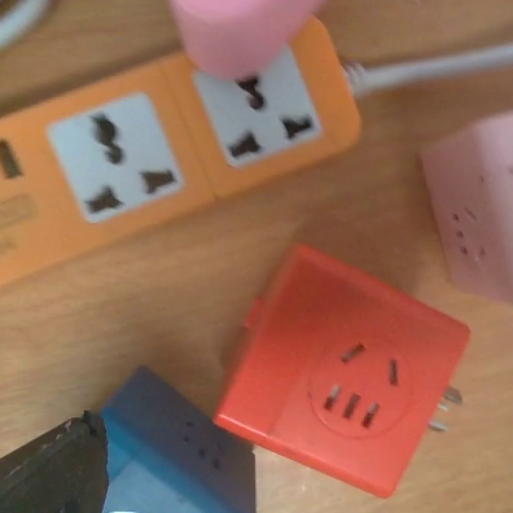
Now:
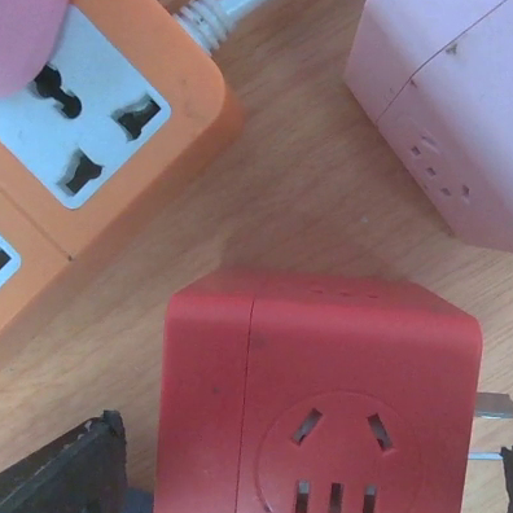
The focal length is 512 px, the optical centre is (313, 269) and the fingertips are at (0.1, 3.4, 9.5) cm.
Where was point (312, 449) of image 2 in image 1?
[350, 368]
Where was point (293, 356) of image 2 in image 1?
[362, 308]
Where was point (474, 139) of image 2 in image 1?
[505, 224]
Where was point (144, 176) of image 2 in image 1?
[285, 165]
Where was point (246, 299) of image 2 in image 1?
[346, 265]
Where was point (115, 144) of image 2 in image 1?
[276, 137]
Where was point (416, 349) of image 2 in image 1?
[432, 331]
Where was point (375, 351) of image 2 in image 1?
[409, 323]
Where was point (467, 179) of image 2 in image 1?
[487, 246]
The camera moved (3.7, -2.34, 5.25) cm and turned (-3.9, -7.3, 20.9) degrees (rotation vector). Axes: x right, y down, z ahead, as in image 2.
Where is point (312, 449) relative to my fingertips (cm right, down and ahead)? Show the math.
Match in image 1: (350, 368)
Lens distortion: small
With the camera's turn undone = (350, 368) rotated by (3.9, 7.3, -20.9) degrees = (442, 303)
Shift in y = 303 - 449 = -146 px
Pixels from centre = 303 - 269 = 34 px
Depth = (focal length · move down - pixels from centre · move ahead) / shift = (512 · (-2.34) - 34 · 5.25) / (-146) = (-1198.08 - 178.5) / (-146) = -1376.58 / (-146) = 9.4 cm
Right of the camera = (x - centre x) · depth / focal length = (312 - 313) · 9.4 / 512 = 0.0 cm
Down from the camera = (y - centre y) · depth / focal length = (449 - 269) · 9.4 / 512 = 3.3 cm
Offset = (right, down, depth) - fingertips = (0.0, 3.3, 9.4) - (0.1, 3.4, 9.5) = (-0.1, -0.1, -0.1) cm
Between the fingers? yes
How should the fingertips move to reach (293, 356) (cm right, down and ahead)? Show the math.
Match in image 1: (362, 308)
Lens distortion: small
With the camera's turn undone = (362, 308) rotated by (3.9, 7.3, -20.9) degrees = (432, 242)
Shift in x = 432 - 293 = 139 px
Pixels from centre = 432 - 313 = 119 px
Depth = (focal length · move right - pixels from centre · move ahead) / shift = (512 · 3.7 - 119 · 5.25) / 139 = (1894.4 - 624.75) / 139 = 1269.65 / 139 = 9.1 cm
Right of the camera = (x - centre x) · depth / focal length = (293 - 313) · 9.1 / 512 = -0.4 cm
Down from the camera = (y - centre y) · depth / focal length = (356 - 269) · 9.1 / 512 = 1.5 cm
Offset = (right, down, depth) - fingertips = (-0.4, 1.5, 9.1) - (0.1, 3.4, 9.5) = (-0.5, -1.9, -0.4) cm
Between the fingers? no
